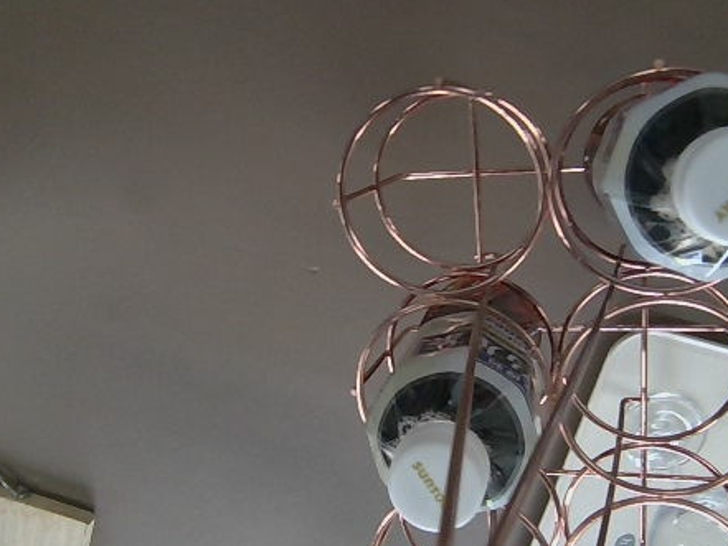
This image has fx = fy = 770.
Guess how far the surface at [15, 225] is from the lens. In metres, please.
0.543 m.
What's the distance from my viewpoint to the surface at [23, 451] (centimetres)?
I'd estimate 60.4 cm.
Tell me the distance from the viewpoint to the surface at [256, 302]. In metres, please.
Its depth is about 0.534 m.
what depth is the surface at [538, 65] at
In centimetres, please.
45.5 cm or so.
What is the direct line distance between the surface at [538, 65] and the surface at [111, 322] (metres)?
About 0.340 m.
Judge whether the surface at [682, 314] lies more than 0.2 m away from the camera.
Yes.
